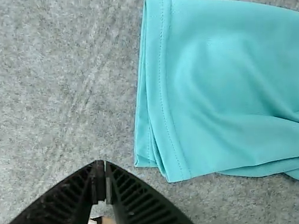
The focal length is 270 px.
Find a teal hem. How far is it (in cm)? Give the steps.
Position in the image: (157, 127)
Edges: (144, 5), (163, 175)
Size in the image = √((163 − 144)² + (175 − 5)²) = 171 px
Physical size ≈ 13.9 cm
Distance from the camera = focal length × physical size / size in the image = 270 × 13.9 / 171 = 21.9 cm
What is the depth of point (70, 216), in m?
0.095
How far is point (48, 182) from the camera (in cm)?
24.9
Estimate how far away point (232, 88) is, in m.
0.224
